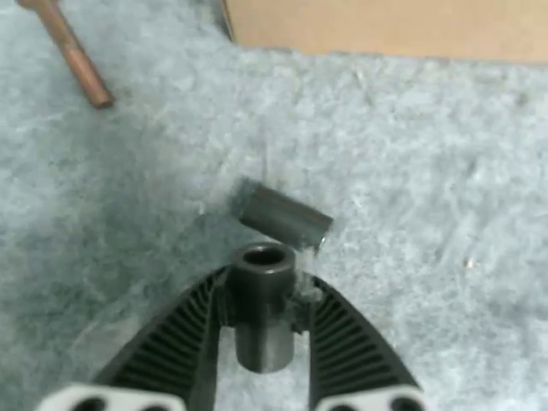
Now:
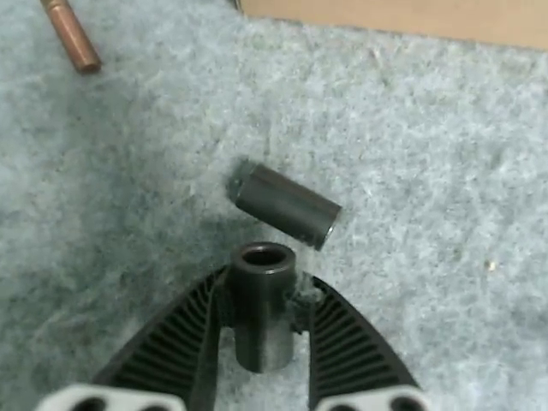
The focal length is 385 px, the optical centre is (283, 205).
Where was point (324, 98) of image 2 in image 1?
[314, 119]
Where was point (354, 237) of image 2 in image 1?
[346, 244]
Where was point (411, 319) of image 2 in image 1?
[399, 315]
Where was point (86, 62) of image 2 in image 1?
[100, 99]
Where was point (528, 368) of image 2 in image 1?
[504, 353]
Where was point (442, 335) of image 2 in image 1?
[427, 327]
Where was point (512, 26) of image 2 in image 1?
[482, 44]
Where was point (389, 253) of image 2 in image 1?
[377, 257]
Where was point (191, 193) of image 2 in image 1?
[200, 212]
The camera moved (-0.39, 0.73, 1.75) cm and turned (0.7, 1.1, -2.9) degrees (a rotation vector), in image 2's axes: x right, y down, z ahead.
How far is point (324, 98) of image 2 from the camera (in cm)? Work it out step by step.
Same point in image 1: (314, 119)
Lens distortion: small
Corrected for the turn = (314, 119) rotated by (-0.7, -1.1, 2.9) degrees = (311, 126)
Shift in y = 126 - 98 = 28 px
Pixels from centre = 126 - 205 = -79 px
Depth = (focal length * move down - pixels from centre * move ahead) / shift = (385 * 0.73 - (-79) * 1.75) / 28 = (281.05 - (-138.25)) / 28 = 419.3 / 28 = 15.0 cm
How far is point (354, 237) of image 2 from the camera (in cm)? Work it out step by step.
Same point in image 1: (346, 244)
Lens distortion: small
Corrected for the turn = (346, 244) rotated by (-0.7, -1.1, 2.9) degrees = (336, 252)
Shift in x = 336 - 354 = -18 px
Pixels from centre = 336 - 283 = 53 px
Depth = (focal length * move right - pixels from centre * move ahead) / shift = (385 * (-0.39) - 53 * 1.75) / (-18) = (-150.15 - 92.75) / (-18) = -242.9 / (-18) = 13.5 cm
